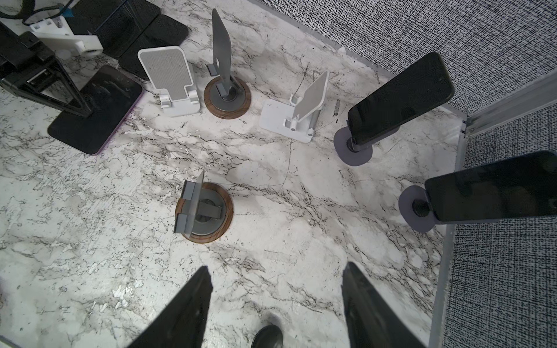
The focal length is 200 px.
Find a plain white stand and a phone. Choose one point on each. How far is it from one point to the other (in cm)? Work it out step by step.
Plain white stand: pixel (182, 106), depth ≈ 37.1 cm
Phone: pixel (490, 197), depth ≈ 27.1 cm
Offset across the image ≈ 49.4 cm
Depth offset = 37.1 − 27.1 = 10.0 cm
Distance = √(offset across the image² + depth offset²) = √(49.4² + 10.0²) = 50.4 cm
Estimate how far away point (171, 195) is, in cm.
33.2
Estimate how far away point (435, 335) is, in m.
0.353
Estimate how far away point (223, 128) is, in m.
0.380
